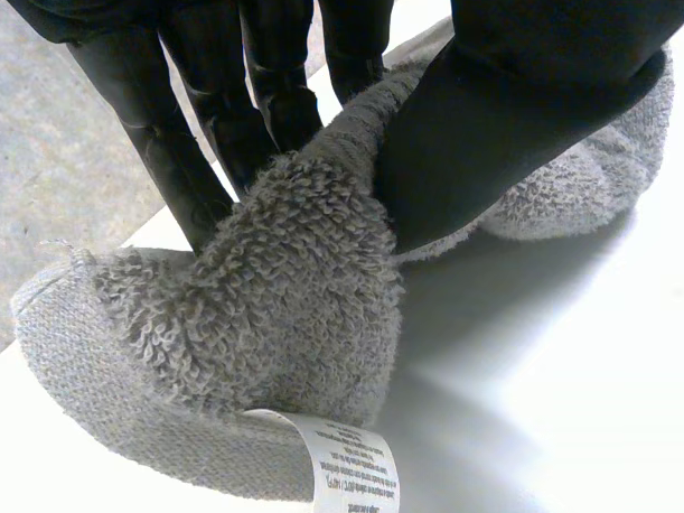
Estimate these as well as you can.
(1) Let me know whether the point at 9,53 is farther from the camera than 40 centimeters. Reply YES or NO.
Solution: YES
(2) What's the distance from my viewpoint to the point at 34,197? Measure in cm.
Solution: approximately 59.5 centimeters
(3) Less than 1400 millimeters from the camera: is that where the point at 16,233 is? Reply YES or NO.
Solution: YES
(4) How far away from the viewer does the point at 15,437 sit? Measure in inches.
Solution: approximately 16.2 inches
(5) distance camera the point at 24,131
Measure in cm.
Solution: approximately 57.7 centimeters
